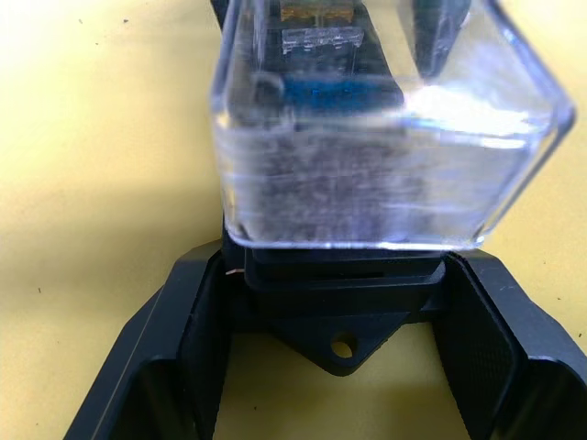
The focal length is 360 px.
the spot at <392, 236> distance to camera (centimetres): 6.1
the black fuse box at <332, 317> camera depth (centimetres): 7.7
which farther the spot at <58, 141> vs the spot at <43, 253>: spot at <58, 141>
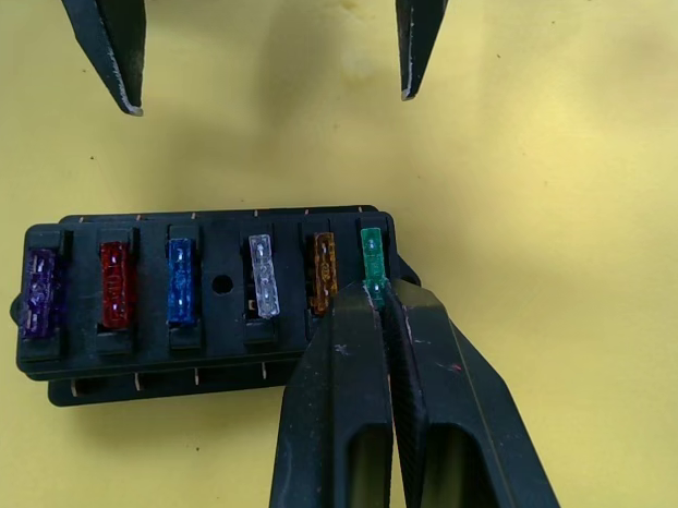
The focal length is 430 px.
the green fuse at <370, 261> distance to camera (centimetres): 10.7
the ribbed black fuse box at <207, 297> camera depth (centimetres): 10.4
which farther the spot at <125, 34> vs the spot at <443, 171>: spot at <443, 171>
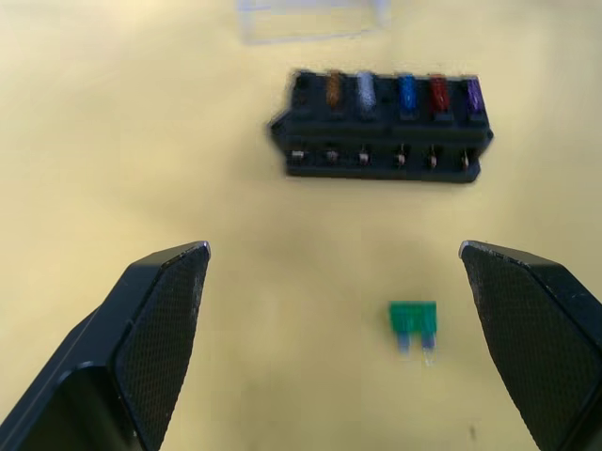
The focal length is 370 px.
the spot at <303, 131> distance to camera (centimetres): 16.2
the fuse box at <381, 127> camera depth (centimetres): 16.0
